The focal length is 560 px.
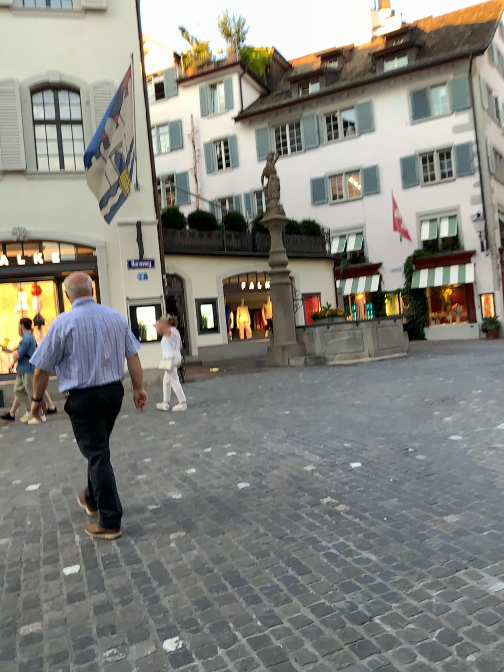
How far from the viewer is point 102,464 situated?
3.55 metres

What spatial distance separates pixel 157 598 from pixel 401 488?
6.40 ft

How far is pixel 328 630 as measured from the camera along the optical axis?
2357 millimetres

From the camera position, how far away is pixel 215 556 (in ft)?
10.2

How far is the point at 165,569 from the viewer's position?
9.87 ft

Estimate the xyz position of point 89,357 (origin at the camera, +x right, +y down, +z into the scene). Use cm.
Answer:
(-102, 18, 353)

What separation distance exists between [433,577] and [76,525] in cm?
238

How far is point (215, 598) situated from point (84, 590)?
0.71 meters

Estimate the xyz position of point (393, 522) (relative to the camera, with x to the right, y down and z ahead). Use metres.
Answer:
(0.86, 1.16, 3.35)

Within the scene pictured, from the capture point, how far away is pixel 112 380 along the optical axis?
358cm

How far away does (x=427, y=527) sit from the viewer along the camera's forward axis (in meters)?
3.24

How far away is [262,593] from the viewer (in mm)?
2682

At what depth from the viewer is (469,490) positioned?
149 inches

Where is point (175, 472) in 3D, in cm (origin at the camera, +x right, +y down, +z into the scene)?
(-64, 124, 480)

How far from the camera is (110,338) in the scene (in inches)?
141

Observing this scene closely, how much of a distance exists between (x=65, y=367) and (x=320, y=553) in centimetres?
189
